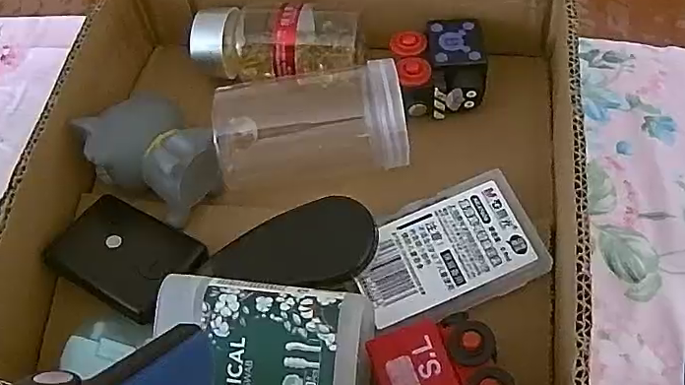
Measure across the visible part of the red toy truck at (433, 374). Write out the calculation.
Actual size ≈ 5.2 cm
Endpoints: (374, 374), (510, 374)
Size in the image = 510 − 374 = 136 px
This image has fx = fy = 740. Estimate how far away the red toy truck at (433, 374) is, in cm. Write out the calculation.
Depth = focal length × actual size / size in the image = 740 × 5.2 / 136 = 28.3 cm
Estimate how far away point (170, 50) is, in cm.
41.6
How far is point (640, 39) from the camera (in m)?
0.447
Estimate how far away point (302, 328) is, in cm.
26.2
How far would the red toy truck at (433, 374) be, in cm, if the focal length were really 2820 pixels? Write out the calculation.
Depth = focal length × actual size / size in the image = 2820 × 5.2 / 136 = 107.8 cm
